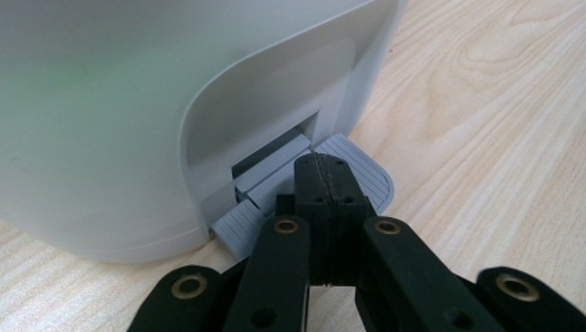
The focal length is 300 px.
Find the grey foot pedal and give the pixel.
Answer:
[360, 169]

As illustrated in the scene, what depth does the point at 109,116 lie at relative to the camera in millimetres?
49

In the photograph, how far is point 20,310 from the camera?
9.7 cm

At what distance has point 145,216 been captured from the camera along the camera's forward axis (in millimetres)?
76

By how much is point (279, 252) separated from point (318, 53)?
5.5cm

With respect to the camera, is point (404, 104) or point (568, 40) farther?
point (568, 40)

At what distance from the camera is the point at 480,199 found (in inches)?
5.24

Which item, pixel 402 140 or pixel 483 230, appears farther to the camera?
pixel 402 140

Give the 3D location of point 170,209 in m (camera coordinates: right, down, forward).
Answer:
(-0.032, 0.011, 0.078)

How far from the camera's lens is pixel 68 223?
0.069 m

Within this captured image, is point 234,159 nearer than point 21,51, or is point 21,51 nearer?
point 21,51

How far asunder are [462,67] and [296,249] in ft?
0.617

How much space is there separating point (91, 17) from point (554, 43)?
11.58 inches

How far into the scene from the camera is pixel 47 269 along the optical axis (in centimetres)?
10.4

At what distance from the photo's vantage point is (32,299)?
99 mm

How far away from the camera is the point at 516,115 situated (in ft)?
0.554

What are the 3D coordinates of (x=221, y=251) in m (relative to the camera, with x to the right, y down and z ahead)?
(-0.027, 0.032, 0.112)

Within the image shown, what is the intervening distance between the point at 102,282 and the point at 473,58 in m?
0.238
